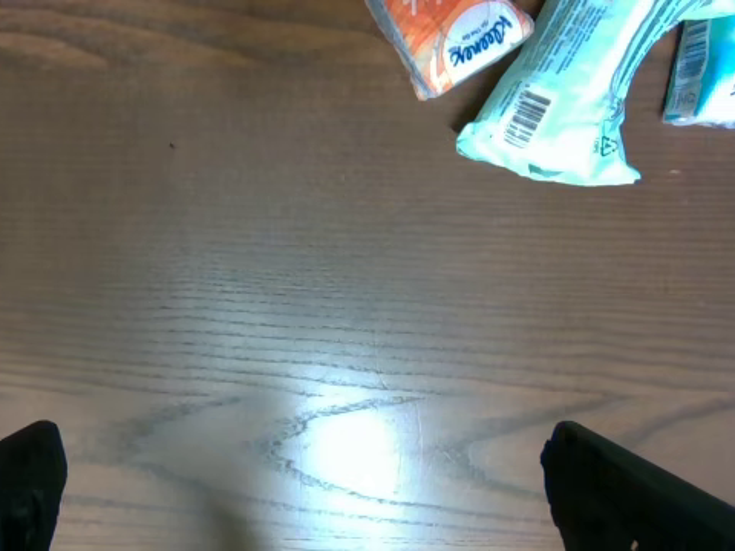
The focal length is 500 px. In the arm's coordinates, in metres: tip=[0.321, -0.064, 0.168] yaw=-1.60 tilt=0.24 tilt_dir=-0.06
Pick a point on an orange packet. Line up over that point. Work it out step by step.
Orange packet: pixel (457, 39)
Where the gripper would land: (295, 268)
Offset right in the picture ≈ 0.067 m
Offset up in the picture ≈ 0.108 m
Picture right, in the arm's axes = (cos(yaw), sin(yaw)) = (cos(-1.60), sin(-1.60)) = (-0.029, -1.000)
Picture up, in the arm's axes = (-sin(yaw), cos(yaw)) = (1.000, -0.029)
Move = offset right * picture right + offset up * picture up = 0.067 * (-0.029, -1.000) + 0.108 * (1.000, -0.029) = (0.106, -0.070) m
New position = tip + move = (0.321, -0.064) + (0.106, -0.070) = (0.427, -0.134) m
Length of the move = sqrt(0.106^2 + (-0.070)^2) = 0.127 m
Lined up already (within 0.02 m)? 0.127 >= 0.02, so no
